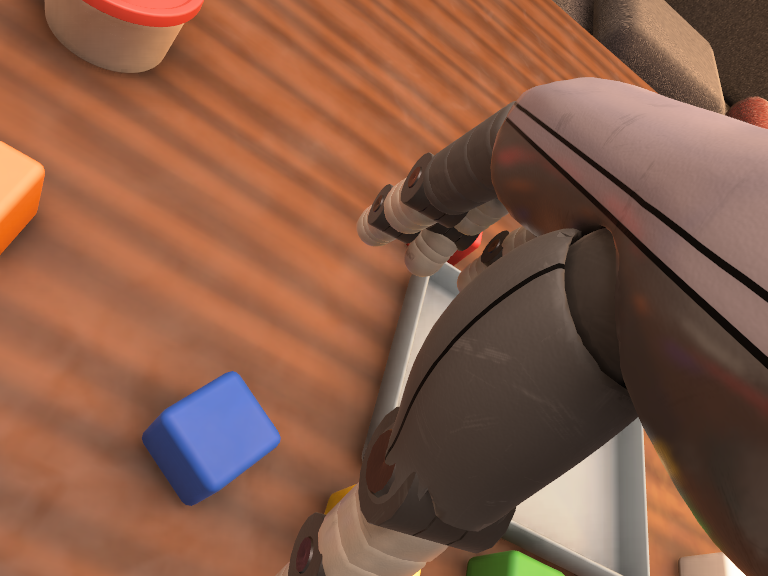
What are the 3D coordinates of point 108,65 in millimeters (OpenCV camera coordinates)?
(-175, -141, 377)

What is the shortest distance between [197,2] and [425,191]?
28.6cm

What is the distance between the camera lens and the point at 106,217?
1.106 ft

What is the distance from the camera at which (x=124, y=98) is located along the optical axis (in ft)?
1.246

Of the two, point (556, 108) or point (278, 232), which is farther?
point (278, 232)

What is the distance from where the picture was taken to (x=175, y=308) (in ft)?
1.100

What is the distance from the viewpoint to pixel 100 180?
1.133 feet

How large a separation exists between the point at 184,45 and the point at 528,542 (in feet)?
1.352

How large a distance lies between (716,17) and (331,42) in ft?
7.546

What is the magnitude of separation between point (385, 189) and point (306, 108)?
0.307m

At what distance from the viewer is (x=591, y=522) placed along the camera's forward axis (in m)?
0.432

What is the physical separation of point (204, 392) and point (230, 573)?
9.2cm

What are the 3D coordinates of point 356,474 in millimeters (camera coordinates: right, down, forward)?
(-16, 110, 350)

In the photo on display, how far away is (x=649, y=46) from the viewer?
182.1 cm

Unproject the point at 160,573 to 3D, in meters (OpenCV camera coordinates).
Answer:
(-0.103, 0.131, 0.274)

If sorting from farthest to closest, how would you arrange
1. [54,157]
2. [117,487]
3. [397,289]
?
[397,289] > [54,157] > [117,487]

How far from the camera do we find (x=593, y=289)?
7.4 cm

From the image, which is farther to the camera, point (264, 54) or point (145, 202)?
point (264, 54)

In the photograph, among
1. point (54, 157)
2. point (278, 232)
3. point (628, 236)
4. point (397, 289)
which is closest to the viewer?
point (628, 236)

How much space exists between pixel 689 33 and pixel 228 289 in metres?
2.248

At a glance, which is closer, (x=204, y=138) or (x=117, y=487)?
(x=117, y=487)

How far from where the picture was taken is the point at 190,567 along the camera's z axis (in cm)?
28.2

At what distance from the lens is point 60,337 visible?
29.6 cm
